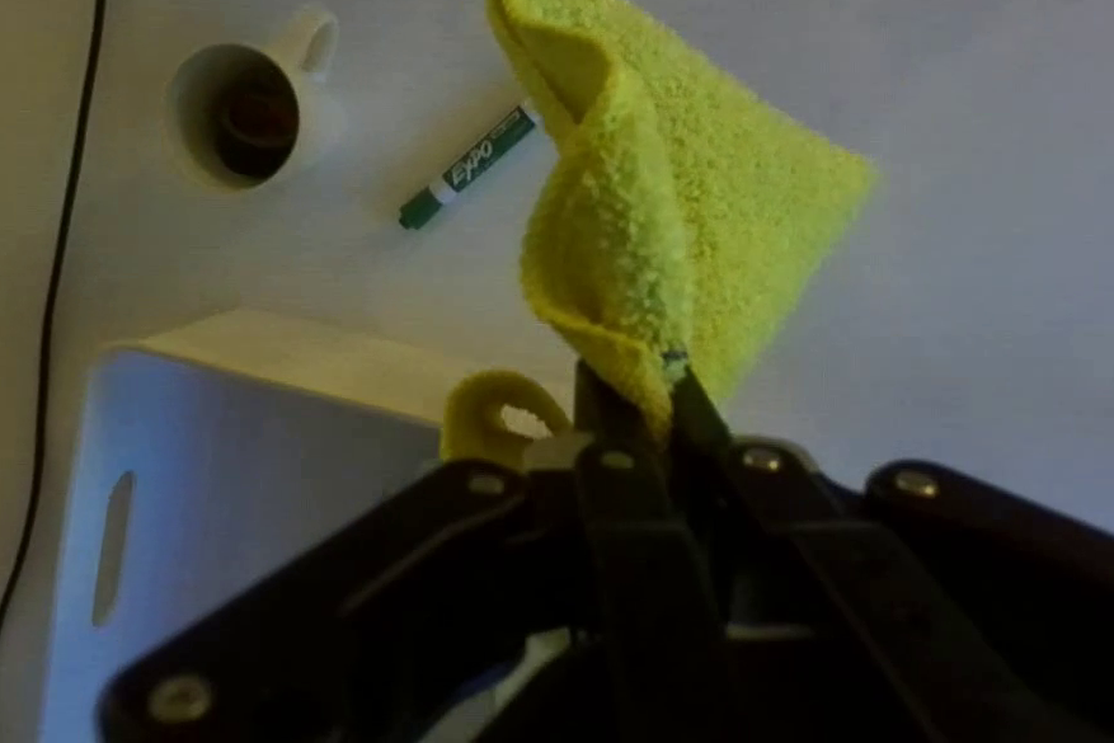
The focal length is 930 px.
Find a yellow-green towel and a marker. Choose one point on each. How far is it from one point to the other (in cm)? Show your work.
Yellow-green towel: pixel (697, 201), depth ≈ 15.6 cm
Marker: pixel (466, 167), depth ≈ 57.0 cm
Difference in the image plane ≈ 7.2 cm
Depth difference = 57.0 − 15.6 = 41.4 cm
Straight-line distance = √(difference in the image plane² + depth difference²) = √(7.2² + 41.4²) = 42.0 cm
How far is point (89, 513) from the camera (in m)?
0.498
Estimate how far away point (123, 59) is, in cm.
62.4
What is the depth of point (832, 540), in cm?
10.2
